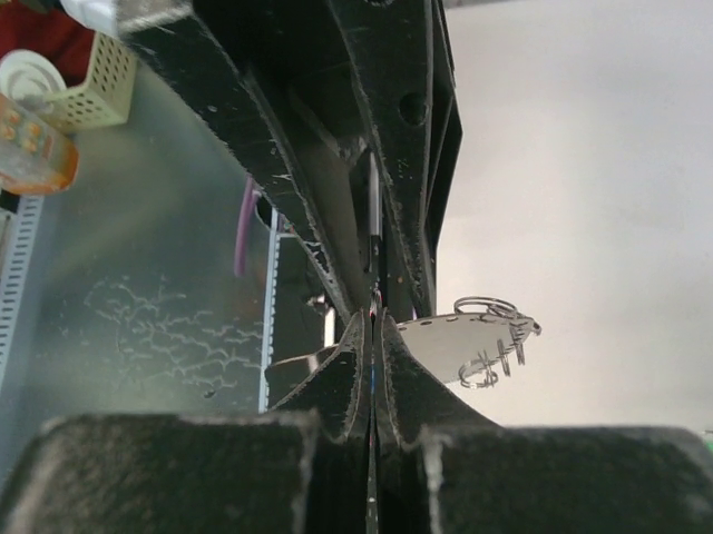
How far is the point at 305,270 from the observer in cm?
54.1

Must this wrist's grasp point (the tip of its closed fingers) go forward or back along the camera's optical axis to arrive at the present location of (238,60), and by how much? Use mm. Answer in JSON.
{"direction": "back", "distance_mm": 32}

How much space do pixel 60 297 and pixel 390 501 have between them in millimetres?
666

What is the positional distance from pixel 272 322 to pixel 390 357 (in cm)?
44.5

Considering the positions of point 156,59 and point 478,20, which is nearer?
point 156,59

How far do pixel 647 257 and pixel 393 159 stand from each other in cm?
43.4

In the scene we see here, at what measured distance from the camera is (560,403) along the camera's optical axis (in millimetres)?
445

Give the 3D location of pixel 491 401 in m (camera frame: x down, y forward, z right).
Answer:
(0.130, 0.461, 0.132)

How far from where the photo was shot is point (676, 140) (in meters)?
0.493

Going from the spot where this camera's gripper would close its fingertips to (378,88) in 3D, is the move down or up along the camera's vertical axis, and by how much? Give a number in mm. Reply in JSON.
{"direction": "up", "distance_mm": 61}

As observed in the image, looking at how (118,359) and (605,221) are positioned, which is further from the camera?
(118,359)

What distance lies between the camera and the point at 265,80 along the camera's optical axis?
0.128m

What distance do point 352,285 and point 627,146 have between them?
0.470 m

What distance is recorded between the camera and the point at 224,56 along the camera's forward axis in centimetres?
11.3

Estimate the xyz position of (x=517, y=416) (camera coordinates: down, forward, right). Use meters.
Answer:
(0.143, 0.451, 0.154)

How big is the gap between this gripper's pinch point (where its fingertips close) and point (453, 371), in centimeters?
5.2

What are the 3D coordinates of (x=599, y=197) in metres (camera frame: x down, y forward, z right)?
(-0.074, 0.494, 0.257)

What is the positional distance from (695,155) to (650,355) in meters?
0.221

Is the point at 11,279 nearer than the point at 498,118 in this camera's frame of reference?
No

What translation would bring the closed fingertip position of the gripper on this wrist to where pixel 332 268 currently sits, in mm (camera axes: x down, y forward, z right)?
(-16, 9, -13)

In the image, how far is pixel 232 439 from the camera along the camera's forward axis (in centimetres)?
3.3

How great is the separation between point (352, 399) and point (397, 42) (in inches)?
3.15

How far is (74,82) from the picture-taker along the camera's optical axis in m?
0.662

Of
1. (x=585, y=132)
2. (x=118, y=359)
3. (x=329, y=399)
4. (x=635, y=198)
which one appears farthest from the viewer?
(x=118, y=359)

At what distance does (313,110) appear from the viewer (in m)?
0.156

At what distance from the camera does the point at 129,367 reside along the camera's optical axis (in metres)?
0.557

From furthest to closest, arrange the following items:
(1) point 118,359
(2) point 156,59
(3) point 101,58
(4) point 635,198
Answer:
1. (3) point 101,58
2. (1) point 118,359
3. (4) point 635,198
4. (2) point 156,59
